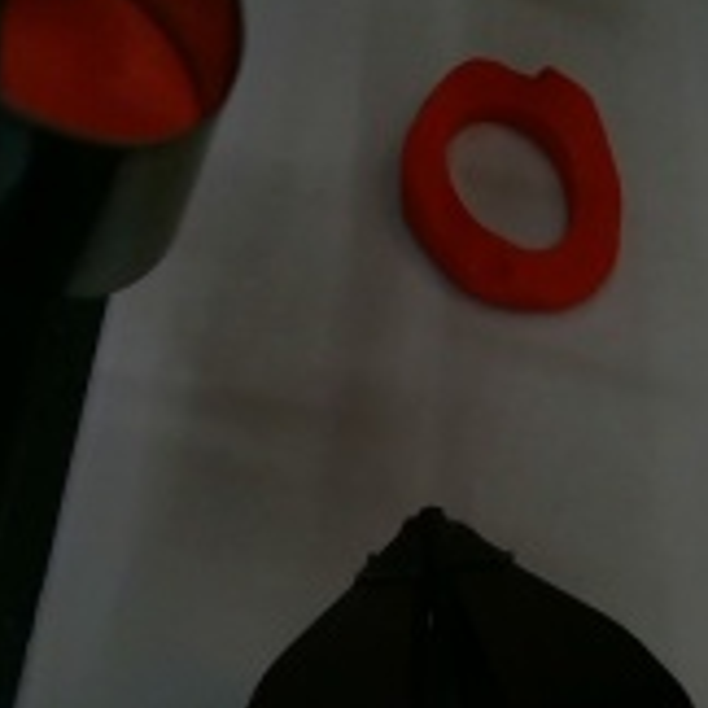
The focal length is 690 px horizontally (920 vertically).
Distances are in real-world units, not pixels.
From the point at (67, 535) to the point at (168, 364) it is 2.0 inches.
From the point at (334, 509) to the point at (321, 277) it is 2.6 inches.
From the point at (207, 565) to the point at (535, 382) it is 4.9 inches.
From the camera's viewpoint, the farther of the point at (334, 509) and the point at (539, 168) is the point at (539, 168).
